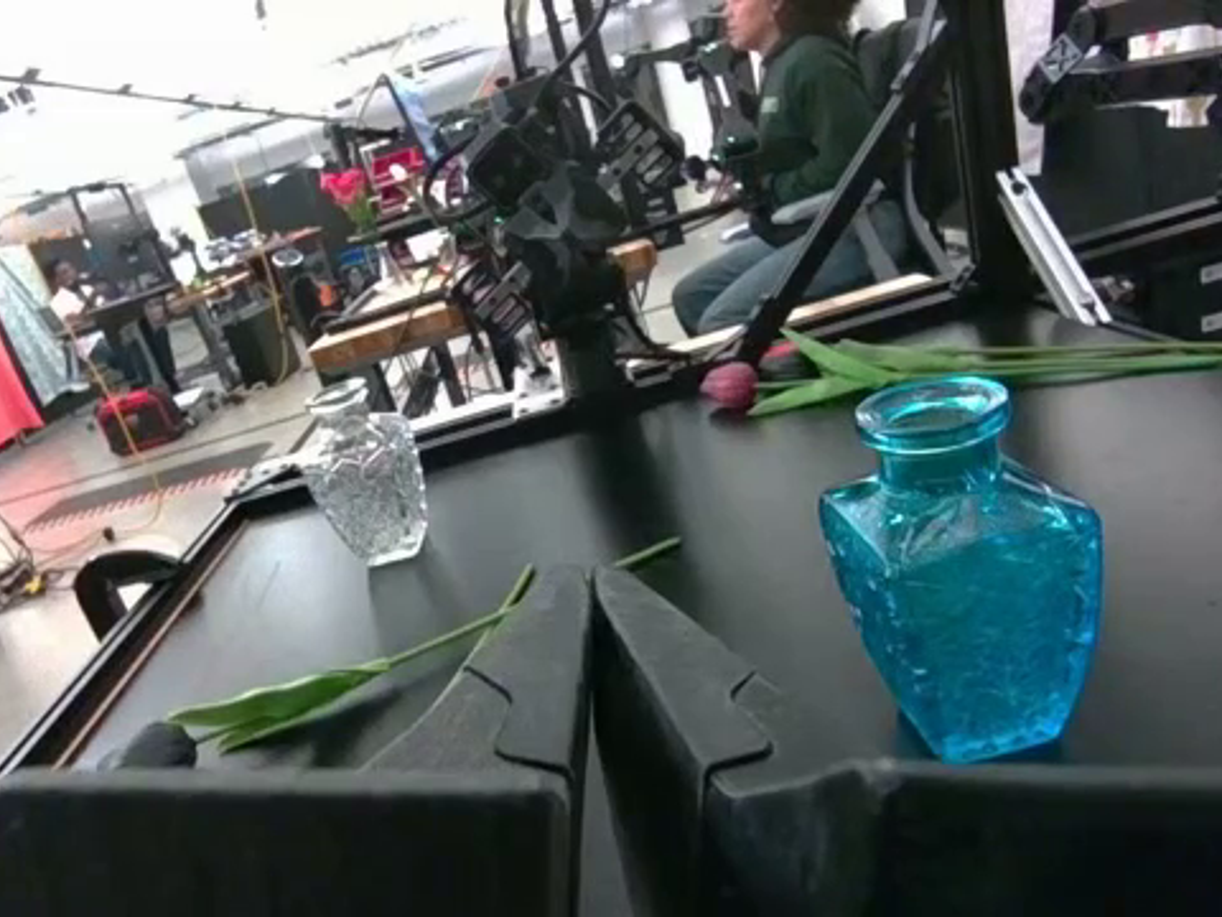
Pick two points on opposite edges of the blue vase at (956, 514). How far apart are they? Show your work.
Real size ≈ 13.3 cm
Edges: (914, 386), (1033, 744)
Apparent size = √((1033 − 914)² + (744 − 386)²) = 377 px
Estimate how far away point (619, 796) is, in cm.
8.7
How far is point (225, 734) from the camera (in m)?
0.45
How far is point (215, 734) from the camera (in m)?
0.45
